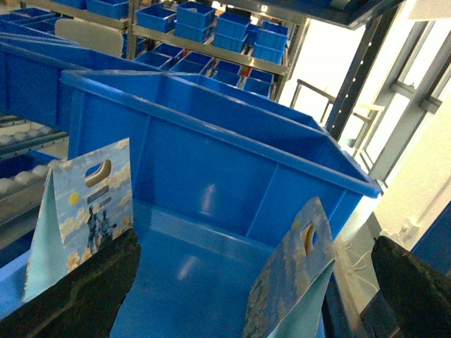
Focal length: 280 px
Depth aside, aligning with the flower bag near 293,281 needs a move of 2 in to the right and 5 in down.
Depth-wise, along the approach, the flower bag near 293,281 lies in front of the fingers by 4 in.
